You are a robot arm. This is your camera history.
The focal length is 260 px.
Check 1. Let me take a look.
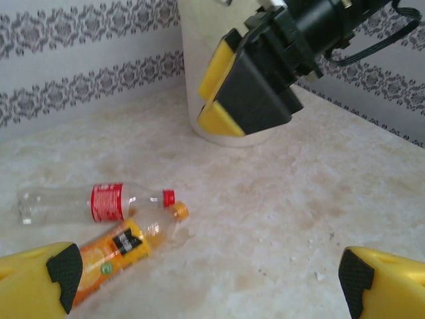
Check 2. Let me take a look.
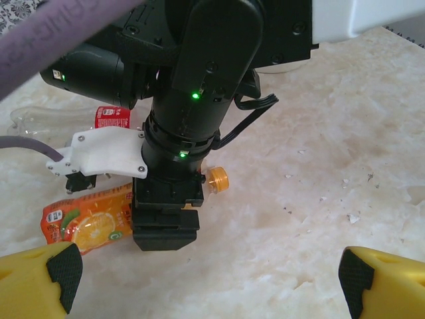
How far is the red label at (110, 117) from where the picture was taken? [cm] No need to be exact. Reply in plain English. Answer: I'd estimate 34 cm.
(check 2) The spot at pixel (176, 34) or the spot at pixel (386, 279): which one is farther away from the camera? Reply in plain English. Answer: The spot at pixel (176, 34) is the farther one.
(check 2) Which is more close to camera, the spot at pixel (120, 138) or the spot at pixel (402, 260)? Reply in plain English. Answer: That would be the spot at pixel (402, 260).
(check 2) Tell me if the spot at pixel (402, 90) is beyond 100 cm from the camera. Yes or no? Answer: No
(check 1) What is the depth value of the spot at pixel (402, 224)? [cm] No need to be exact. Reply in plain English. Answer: I'd say 45 cm.
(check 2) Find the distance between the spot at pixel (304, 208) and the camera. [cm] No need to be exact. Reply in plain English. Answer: Depth: 34 cm.
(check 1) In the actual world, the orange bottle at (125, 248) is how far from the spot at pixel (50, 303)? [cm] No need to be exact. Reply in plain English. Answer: That's roughly 28 cm.
